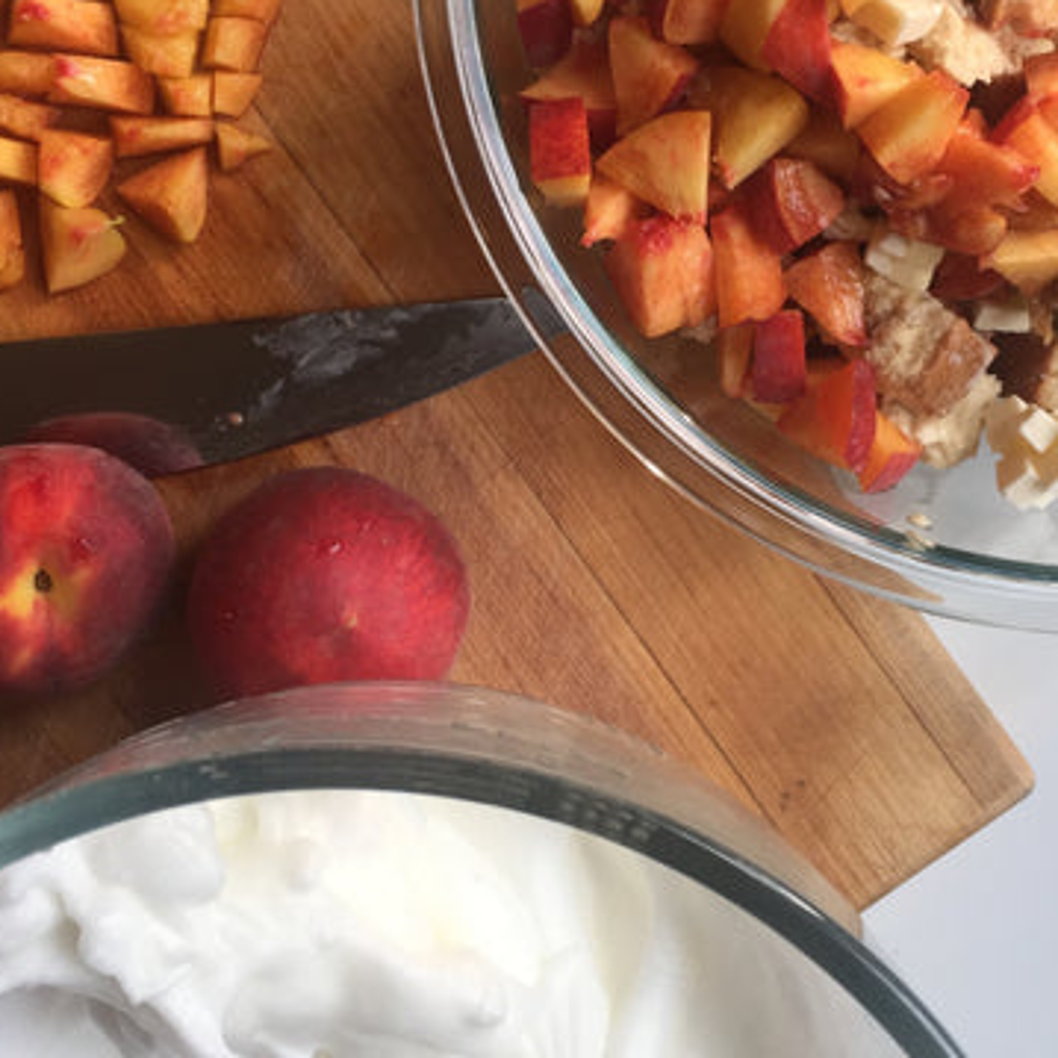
i need the depth for the whole peach at <325, 584>
(in millimetres) No need to be exact.
About 578 mm.

What's the spatial distance between the diced peach at <782, 16> and the whole peach at <325, 584> in millimetres? No need to be exact.
About 162 mm.

The diced peach at <782, 16> — depth in millimetres? No need to be exact.
About 555 mm.

Calculate the distance from the spot at pixel <145, 446> to the spot at pixel <699, 36>. (in millimetres) No need to be exact.
About 162 mm.

